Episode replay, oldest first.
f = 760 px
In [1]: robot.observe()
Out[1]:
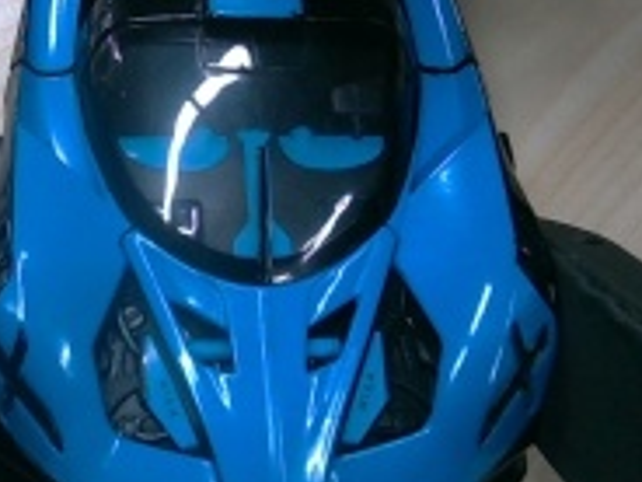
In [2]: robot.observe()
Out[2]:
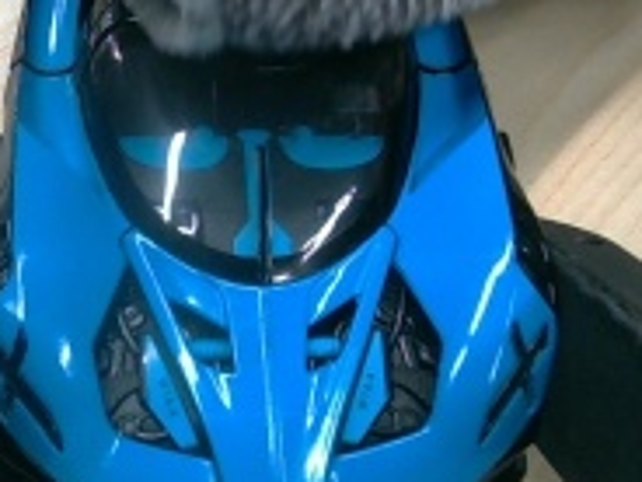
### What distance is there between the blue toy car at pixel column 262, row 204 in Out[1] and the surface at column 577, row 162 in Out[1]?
about 7.1 centimetres

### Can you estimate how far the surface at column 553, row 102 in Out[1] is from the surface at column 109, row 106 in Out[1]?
about 8.5 centimetres

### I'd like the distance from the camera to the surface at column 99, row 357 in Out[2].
about 7.3 centimetres

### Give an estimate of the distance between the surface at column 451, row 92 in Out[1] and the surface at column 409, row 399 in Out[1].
about 3.8 centimetres

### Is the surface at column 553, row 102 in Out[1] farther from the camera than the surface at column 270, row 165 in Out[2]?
yes

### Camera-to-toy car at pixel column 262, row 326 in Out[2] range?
about 7.7 centimetres

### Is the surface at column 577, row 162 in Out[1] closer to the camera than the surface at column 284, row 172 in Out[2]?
no

